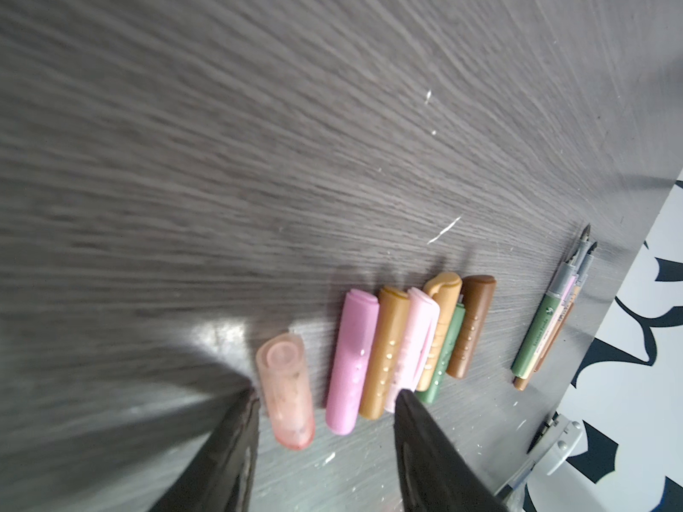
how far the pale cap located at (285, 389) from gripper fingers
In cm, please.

about 1.5 cm

